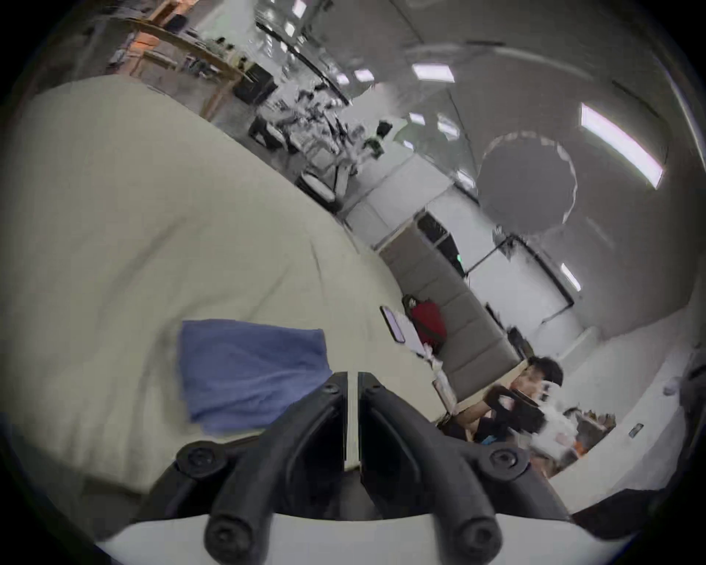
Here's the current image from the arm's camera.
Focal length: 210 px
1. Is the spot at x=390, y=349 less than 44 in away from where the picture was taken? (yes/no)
yes
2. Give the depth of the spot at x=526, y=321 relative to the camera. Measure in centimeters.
It's about 536.5 cm away.
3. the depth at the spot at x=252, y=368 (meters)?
It's about 0.236 m away.
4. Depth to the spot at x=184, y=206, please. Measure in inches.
Roughly 11.5 in.
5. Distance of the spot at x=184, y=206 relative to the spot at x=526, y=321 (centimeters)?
Around 807.3 cm.
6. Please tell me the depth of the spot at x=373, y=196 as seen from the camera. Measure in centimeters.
It's roughly 337.0 cm from the lens.
